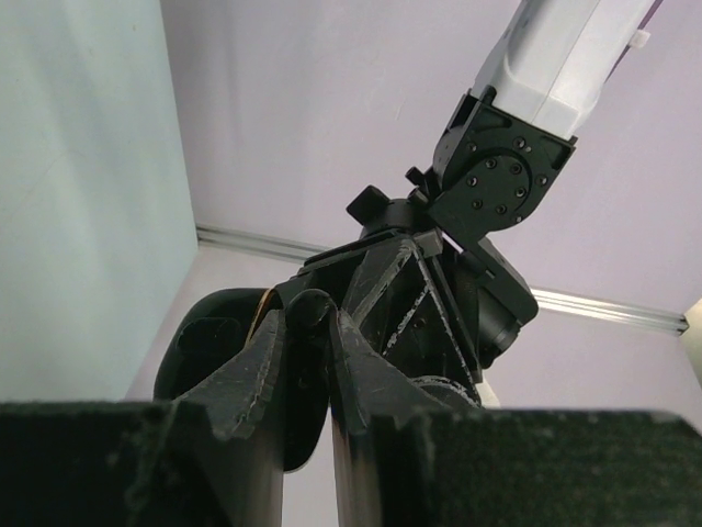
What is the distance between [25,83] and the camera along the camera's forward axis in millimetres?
378

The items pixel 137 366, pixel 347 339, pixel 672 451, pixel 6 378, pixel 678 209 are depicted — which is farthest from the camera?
pixel 678 209

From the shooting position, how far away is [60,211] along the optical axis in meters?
0.457

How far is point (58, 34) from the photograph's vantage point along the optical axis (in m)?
0.408

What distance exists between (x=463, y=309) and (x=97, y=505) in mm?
275

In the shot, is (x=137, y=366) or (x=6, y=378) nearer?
(x=6, y=378)

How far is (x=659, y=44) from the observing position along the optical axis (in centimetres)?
62.4

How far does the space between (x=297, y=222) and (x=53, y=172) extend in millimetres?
500

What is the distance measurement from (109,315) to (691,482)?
26.06 inches

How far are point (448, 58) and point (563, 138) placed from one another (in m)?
0.443

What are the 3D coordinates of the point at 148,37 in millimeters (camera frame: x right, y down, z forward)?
(-255, -284, 571)

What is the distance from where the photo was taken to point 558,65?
0.818 ft

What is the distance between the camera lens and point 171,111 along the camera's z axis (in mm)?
675

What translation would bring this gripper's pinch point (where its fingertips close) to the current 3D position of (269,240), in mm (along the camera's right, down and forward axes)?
(-151, -62, 785)

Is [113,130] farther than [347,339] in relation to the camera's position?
Yes

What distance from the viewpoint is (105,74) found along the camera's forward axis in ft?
1.621

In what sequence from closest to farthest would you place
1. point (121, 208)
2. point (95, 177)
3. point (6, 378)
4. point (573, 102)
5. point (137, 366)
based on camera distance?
1. point (573, 102)
2. point (6, 378)
3. point (95, 177)
4. point (121, 208)
5. point (137, 366)

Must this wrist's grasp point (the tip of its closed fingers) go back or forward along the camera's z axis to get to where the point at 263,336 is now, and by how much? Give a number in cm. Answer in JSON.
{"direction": "back", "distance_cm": 3.4}

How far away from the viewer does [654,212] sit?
2.627 feet

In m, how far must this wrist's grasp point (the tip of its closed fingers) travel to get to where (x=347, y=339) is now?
0.037

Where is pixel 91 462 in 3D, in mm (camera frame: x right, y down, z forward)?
(-18, 14, 31)

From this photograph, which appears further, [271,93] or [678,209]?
[678,209]

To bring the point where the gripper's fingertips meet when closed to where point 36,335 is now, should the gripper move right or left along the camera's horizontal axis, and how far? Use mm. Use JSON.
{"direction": "left", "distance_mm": 307}

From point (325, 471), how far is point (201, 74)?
0.621 meters

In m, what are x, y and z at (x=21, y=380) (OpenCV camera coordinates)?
(-0.329, 0.117, 0.440)

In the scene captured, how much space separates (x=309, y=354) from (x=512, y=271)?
0.225 meters

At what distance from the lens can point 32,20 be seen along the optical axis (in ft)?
1.224
